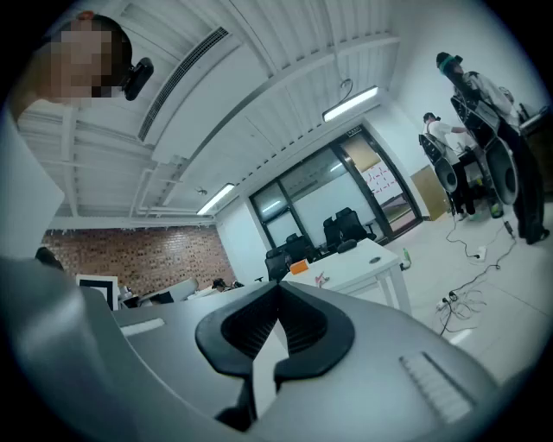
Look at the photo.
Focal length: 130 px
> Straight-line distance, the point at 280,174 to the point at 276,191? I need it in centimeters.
Looks like 44.7 cm.
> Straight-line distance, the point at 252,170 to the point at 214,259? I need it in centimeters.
Looks like 249.2 cm.
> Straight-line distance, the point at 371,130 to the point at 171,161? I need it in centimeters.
Looks like 396.3 cm.
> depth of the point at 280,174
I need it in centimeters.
Close to 327.6 cm.
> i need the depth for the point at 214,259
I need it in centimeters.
Estimated at 316.6 cm.
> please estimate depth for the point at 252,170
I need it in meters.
It's about 3.009 m away.
